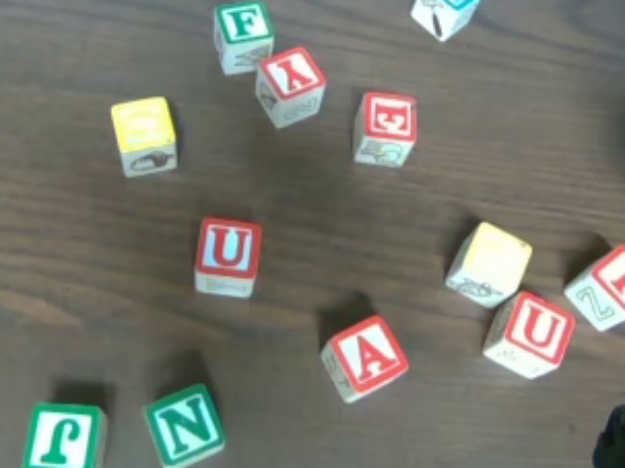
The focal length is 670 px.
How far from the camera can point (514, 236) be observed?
0.40m

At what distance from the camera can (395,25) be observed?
44.4 centimetres

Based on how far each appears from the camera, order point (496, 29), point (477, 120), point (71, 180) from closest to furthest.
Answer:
point (71, 180), point (477, 120), point (496, 29)

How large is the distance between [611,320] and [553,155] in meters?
0.11

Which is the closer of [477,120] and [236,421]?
[236,421]

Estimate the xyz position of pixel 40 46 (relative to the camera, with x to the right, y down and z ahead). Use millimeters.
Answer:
(-168, -116, 399)

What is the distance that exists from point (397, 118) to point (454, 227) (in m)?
0.07

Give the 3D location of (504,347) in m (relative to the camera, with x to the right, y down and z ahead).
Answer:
(0.096, 0.057, 0.344)

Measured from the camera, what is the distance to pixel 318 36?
43.2cm

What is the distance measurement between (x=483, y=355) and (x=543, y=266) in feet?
0.22

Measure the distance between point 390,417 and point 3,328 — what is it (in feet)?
0.66

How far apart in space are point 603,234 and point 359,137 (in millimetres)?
156

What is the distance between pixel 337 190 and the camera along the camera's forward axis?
1.279ft

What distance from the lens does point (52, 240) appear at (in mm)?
354

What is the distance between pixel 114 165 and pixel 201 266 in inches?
3.66

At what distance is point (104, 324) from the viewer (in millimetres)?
341

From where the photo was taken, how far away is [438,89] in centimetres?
42.9

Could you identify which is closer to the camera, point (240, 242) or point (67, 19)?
point (240, 242)

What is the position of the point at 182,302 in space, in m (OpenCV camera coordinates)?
(-0.069, 0.036, 0.351)

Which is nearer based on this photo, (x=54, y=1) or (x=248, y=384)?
(x=248, y=384)

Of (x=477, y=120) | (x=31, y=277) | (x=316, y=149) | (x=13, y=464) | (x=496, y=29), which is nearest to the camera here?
(x=13, y=464)

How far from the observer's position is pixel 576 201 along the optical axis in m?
0.41

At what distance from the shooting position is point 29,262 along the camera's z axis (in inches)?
13.65
